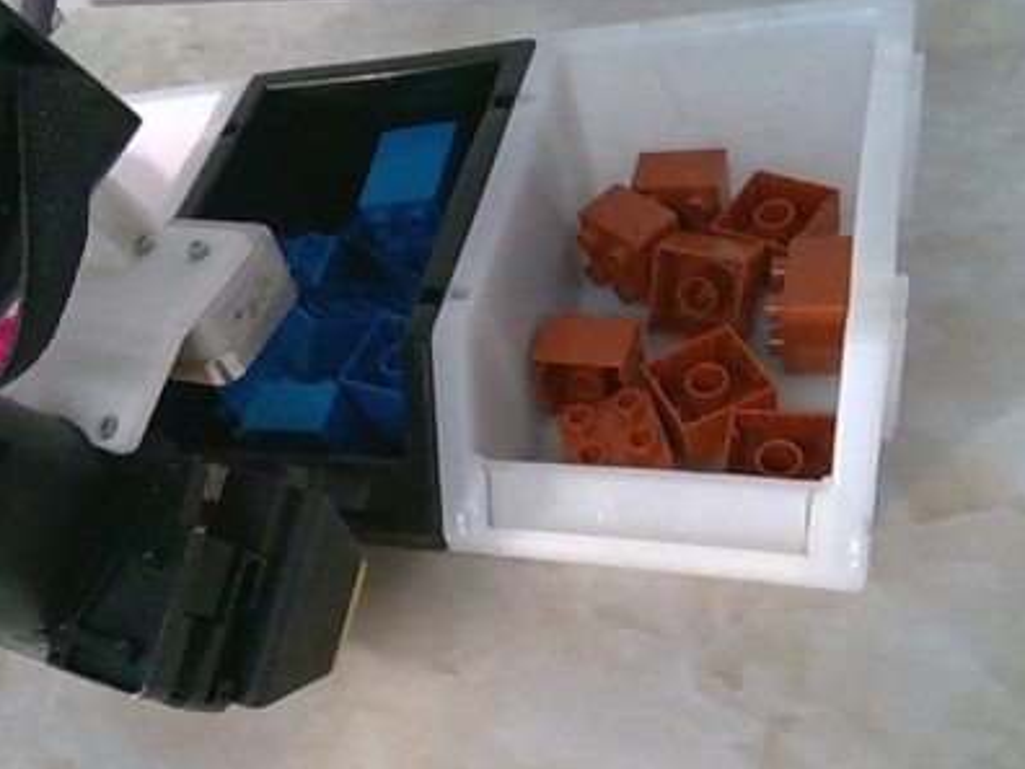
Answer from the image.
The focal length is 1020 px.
(1) What's the grasp width for the brown bricks seen at (694, 317)? [meters] Leave out the unit.
Solution: 0.037
(2) The brown bricks seen at (694, 317) is how far from the camera? [meters] Leave out the unit.
Solution: 0.340
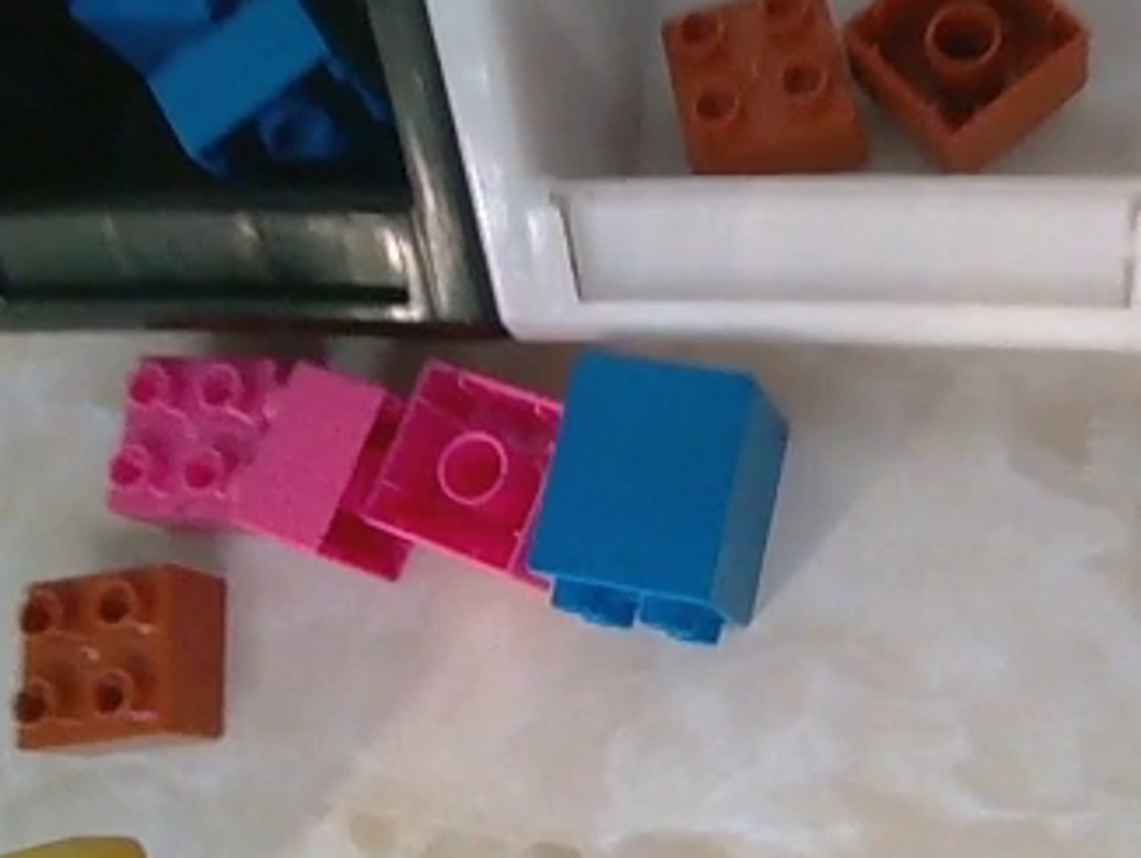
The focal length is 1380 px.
(3) What's the grasp width for the brown lego seen at (124, 653)? [meters] Leave out the unit.
Solution: 0.037
(4) The blue lego seen at (659, 485) is how far from the camera? [meters] Leave out the unit.
Solution: 0.225
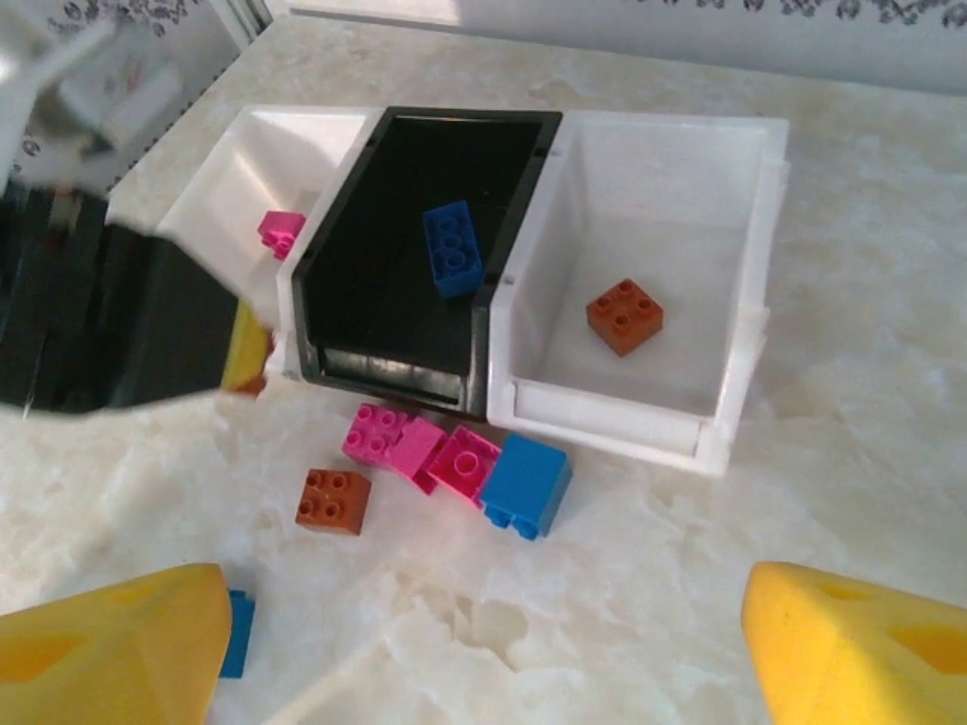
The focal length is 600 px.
(5) The brown lego seen at (623, 317) is how far from the camera? [meters] Leave out the unit.
Solution: 0.333
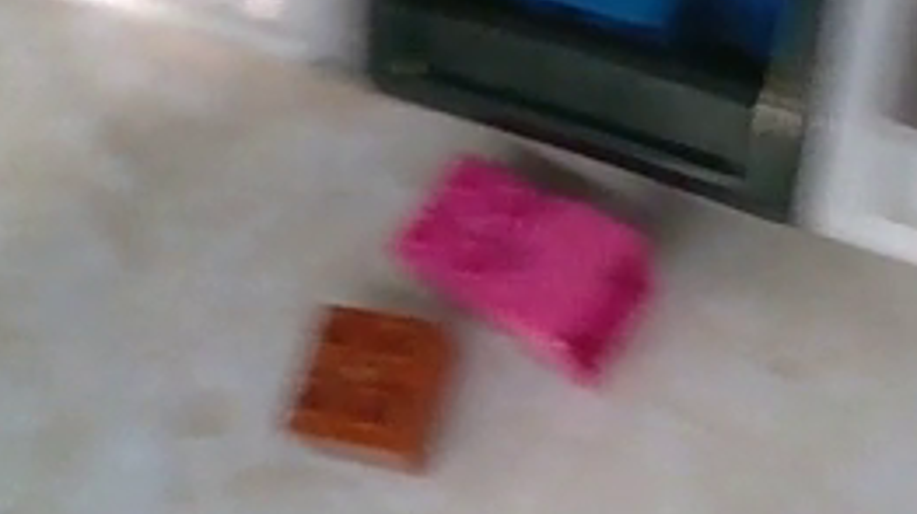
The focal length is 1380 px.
(6) The brown brick seen at (365, 382) is how far from the camera? [meters] Leave out the unit.
Solution: 0.314
